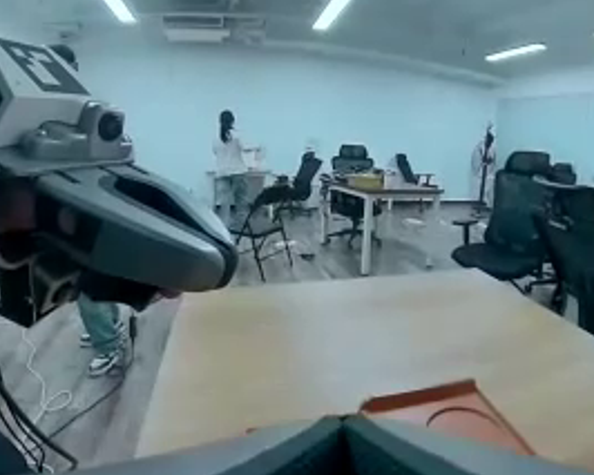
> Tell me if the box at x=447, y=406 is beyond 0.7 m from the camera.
No
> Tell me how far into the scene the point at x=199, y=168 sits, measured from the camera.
Estimated at 535.6 cm.
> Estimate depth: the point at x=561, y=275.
Around 124.7 cm.
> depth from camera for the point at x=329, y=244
It's roughly 393.2 cm from the lens.
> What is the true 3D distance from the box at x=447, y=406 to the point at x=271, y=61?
573.0 cm or so.
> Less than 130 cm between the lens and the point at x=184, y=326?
Yes
